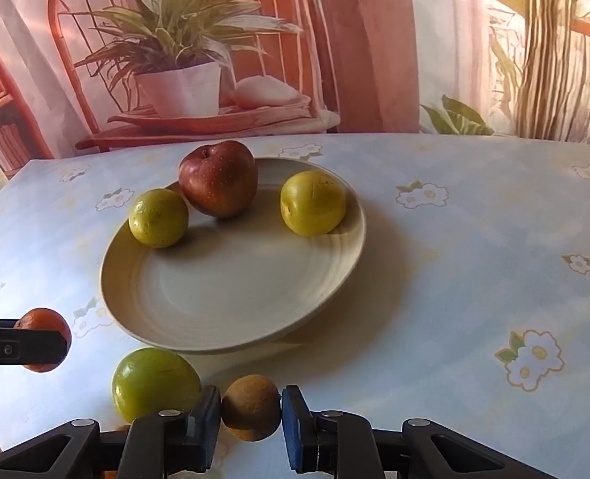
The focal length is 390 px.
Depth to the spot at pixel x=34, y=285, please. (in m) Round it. About 0.32 m
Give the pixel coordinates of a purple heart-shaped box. The camera can't see the purple heart-shaped box from here.
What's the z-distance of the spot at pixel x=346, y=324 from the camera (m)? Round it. About 0.24 m
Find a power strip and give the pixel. I'd need a view that shows the power strip, and this one doesn't.
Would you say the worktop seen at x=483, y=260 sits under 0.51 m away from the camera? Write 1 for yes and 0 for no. 1
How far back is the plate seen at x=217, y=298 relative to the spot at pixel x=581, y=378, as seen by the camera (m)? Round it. About 0.08 m
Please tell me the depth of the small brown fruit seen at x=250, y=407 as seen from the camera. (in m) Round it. About 0.13 m
